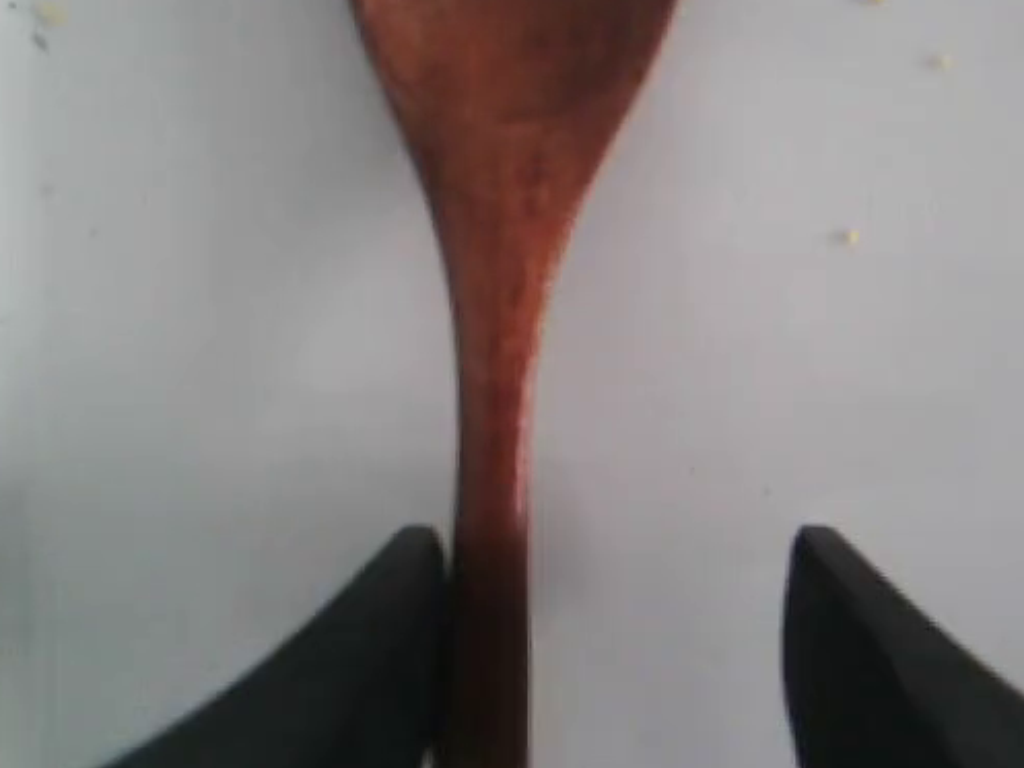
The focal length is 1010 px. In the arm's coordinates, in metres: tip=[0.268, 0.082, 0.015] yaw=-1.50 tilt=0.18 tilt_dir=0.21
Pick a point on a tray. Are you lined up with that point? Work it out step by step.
Tray: pixel (959, 303)
Where the gripper would land: (622, 528)
Offset right in the picture ≈ 0.047 m
Offset up in the picture ≈ 0.034 m
Picture right, in the arm's axes = (cos(yaw), sin(yaw)) = (cos(-1.50), sin(-1.50)) = (0.071, -0.997)
Picture up, in the arm's axes = (-sin(yaw), cos(yaw)) = (0.997, 0.071)
Move = offset right × picture right + offset up × picture up = 0.047 × (0.071, -0.997) + 0.034 × (0.997, 0.071) = (0.037, -0.044) m
New position = tip + move = (0.268, 0.082) + (0.037, -0.044) = (0.305, 0.038) m
Length of the move = √(0.037² + (-0.044)²) = 0.057 m
Lined up (within 0.02 m)? 0.057 ≥ 0.02, so no
